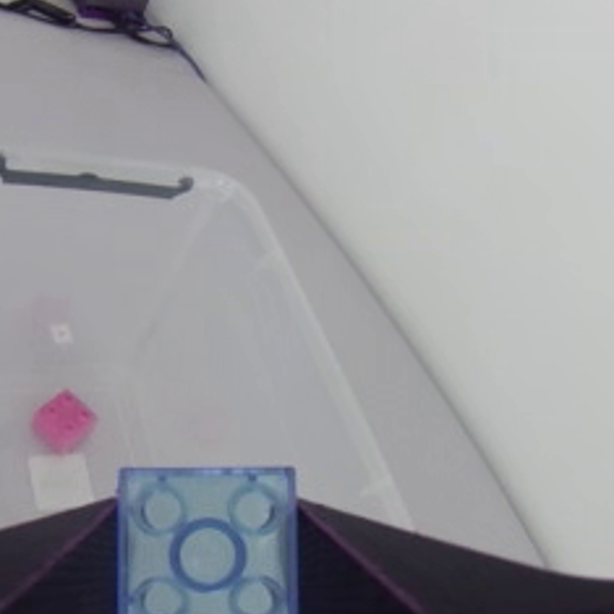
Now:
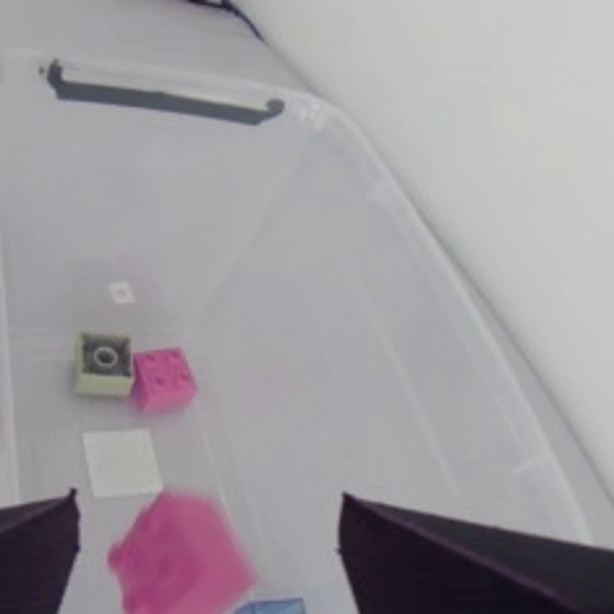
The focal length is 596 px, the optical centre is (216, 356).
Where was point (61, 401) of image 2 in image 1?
[10, 430]
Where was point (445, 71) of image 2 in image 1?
[368, 117]
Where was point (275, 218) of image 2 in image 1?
[188, 276]
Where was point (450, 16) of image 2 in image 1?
[374, 65]
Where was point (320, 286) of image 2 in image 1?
[221, 336]
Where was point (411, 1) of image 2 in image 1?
[339, 49]
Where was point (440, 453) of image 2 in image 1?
[309, 477]
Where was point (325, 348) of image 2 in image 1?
[225, 389]
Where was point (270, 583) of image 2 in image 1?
hidden
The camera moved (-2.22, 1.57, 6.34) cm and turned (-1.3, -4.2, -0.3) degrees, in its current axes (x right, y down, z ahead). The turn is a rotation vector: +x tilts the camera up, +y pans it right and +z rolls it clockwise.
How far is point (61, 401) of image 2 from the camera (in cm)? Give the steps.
Same point in image 1: (10, 430)
Lens distortion: too large to triangulate
Estimated depth ≈ 33.8 cm
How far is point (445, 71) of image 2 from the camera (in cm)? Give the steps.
Same point in image 1: (368, 117)
Lens distortion: too large to triangulate
Estimated depth ≈ 55.6 cm
